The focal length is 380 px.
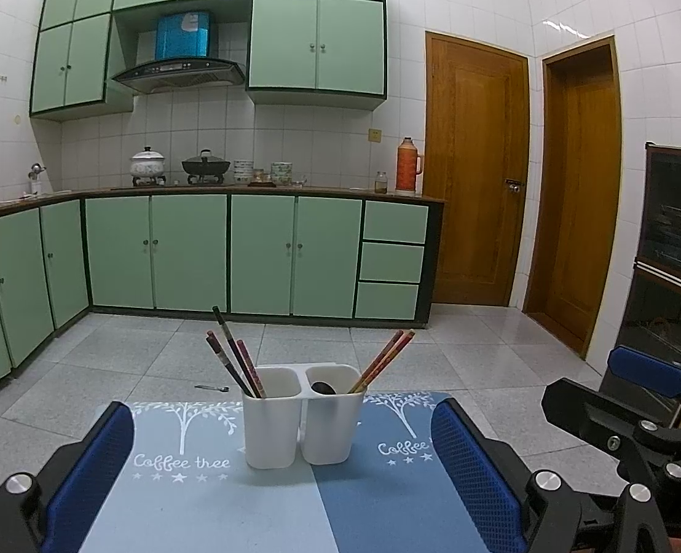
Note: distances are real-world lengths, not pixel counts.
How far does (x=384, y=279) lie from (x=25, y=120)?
8.534ft

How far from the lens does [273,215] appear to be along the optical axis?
2018 mm

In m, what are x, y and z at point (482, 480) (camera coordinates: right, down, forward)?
(0.040, 0.053, 0.086)

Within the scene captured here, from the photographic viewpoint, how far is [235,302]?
7.007ft

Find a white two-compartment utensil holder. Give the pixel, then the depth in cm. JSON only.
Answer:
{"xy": [301, 418], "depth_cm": 43.9}

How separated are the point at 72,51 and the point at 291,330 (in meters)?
2.33

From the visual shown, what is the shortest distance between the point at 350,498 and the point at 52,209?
6.644 ft

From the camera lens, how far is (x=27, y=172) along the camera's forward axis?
1.82 meters

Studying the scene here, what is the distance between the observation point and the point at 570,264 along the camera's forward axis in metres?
2.44

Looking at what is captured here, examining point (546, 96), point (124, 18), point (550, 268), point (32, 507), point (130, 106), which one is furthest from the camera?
point (550, 268)

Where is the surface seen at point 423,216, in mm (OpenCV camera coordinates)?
(478, -339, 2096)

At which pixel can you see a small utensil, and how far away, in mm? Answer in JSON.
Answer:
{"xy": [213, 388], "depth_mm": 1476}

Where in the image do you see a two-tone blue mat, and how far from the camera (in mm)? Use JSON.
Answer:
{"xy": [257, 541], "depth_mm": 328}

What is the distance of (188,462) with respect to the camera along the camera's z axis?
426 millimetres

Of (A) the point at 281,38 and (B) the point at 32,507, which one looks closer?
(B) the point at 32,507

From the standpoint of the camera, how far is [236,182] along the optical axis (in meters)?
2.12

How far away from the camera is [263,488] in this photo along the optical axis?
16.05 inches

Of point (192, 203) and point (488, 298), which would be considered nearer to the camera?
point (192, 203)

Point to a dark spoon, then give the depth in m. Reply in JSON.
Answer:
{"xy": [322, 388], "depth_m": 0.432}

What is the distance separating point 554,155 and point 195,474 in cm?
302.8

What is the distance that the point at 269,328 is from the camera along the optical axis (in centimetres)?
213.0
